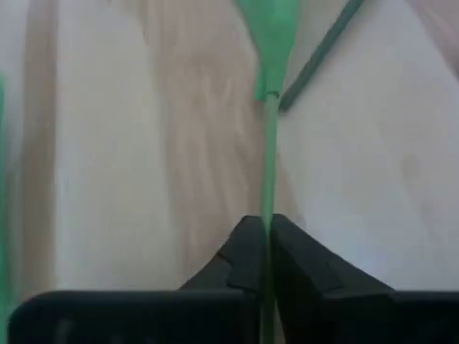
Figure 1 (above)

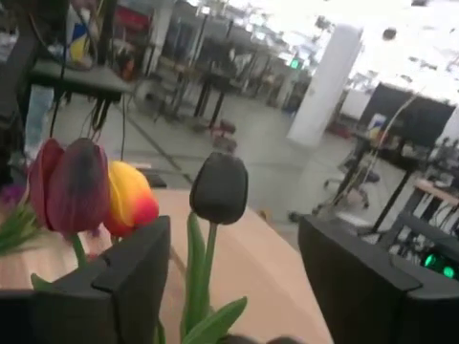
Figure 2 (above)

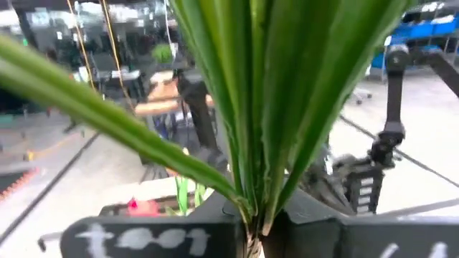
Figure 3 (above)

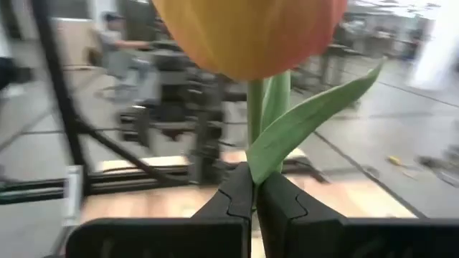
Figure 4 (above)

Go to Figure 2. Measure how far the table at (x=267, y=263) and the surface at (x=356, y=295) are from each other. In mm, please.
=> It comes to 634 mm.
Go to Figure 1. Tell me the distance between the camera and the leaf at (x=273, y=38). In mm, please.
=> The camera is 140 mm from the leaf at (x=273, y=38).
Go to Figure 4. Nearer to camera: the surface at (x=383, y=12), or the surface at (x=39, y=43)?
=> The surface at (x=39, y=43) is closest.
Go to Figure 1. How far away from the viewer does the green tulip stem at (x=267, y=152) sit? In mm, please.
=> That's 119 mm.
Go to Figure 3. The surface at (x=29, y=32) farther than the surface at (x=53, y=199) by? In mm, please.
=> Just about 1659 mm.
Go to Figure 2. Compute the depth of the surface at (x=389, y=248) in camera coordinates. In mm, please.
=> The surface at (x=389, y=248) sits about 2866 mm away.
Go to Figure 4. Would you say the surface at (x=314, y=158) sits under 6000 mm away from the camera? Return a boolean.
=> true
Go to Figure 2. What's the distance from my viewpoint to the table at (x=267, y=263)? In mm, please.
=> Maybe 684 mm.
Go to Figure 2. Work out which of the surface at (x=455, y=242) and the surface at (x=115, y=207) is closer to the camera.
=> The surface at (x=115, y=207), I think.
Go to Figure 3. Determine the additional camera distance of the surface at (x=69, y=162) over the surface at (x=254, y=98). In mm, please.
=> 2771 mm.
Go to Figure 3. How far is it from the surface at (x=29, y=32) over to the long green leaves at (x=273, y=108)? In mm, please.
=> My estimate is 5323 mm.
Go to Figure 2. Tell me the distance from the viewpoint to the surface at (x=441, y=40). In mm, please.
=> About 3915 mm.
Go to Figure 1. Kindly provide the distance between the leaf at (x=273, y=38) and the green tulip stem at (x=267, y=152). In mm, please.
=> Just about 57 mm.
